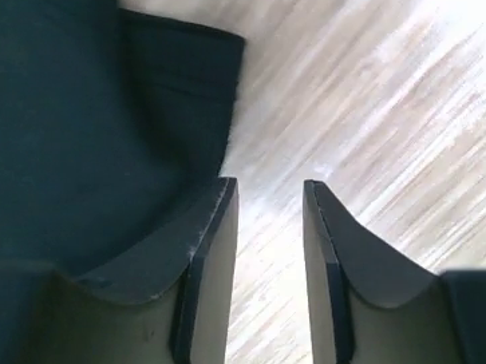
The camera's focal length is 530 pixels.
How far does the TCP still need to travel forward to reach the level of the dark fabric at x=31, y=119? 4.5 centimeters
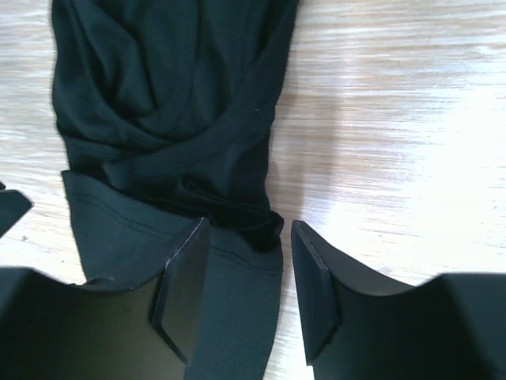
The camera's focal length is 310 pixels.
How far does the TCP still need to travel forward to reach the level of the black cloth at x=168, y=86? 8.8 centimeters
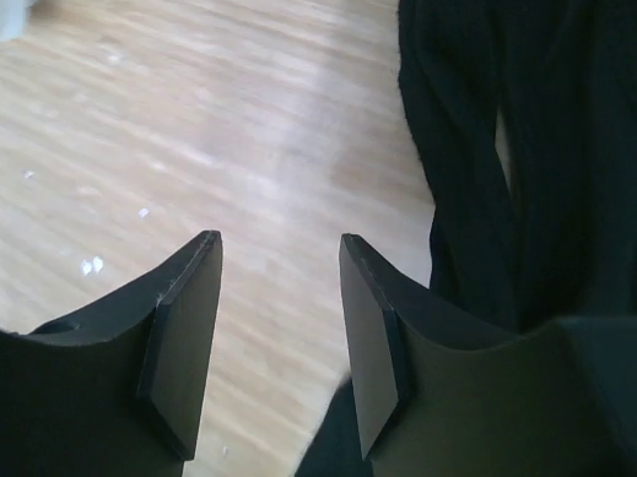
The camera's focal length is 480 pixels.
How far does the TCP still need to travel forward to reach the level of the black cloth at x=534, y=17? 4.0 centimeters
